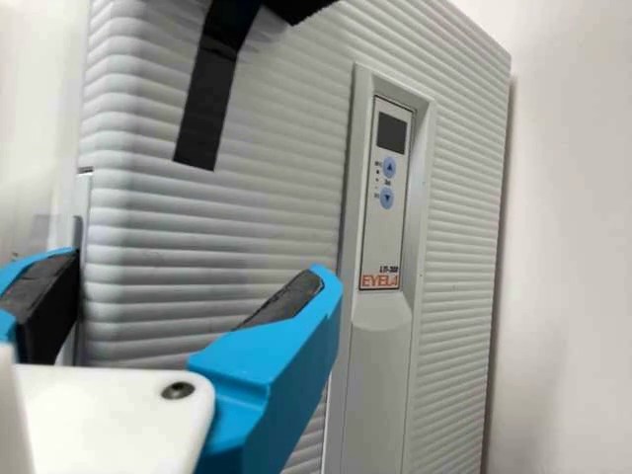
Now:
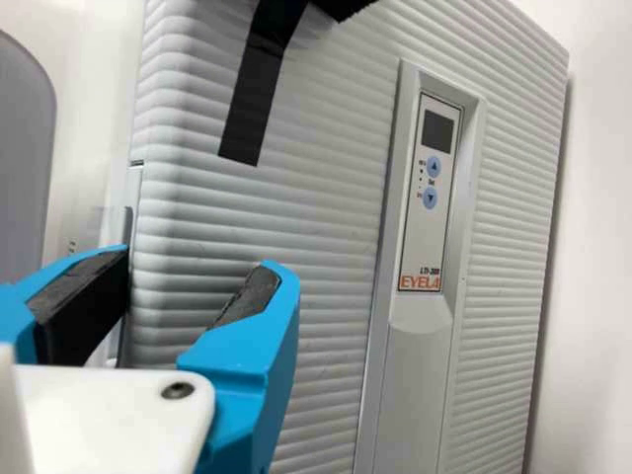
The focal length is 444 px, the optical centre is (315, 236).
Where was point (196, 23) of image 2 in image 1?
[145, 24]
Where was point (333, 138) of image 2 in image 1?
[289, 141]
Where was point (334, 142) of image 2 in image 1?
[291, 145]
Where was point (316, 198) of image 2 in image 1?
[275, 201]
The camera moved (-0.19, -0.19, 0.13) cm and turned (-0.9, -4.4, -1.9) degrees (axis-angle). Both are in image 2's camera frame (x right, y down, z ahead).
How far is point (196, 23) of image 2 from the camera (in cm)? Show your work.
Same point in image 1: (145, 24)
Lens distortion: small
Without the rotation = (145, 24) rotated by (0.9, 4.4, 1.9) degrees = (189, 16)
Disparity in x = 189 - 196 = -7 px, too small to triangulate
Depth by eye ≈ 11.9 cm
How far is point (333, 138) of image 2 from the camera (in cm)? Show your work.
Same point in image 1: (289, 141)
Lens distortion: small
Without the rotation = (289, 141) rotated by (0.9, 4.4, 1.9) degrees = (326, 134)
Disparity in x = 326 - 333 = -7 px, too small to triangulate
Depth by eye ≈ 14.4 cm
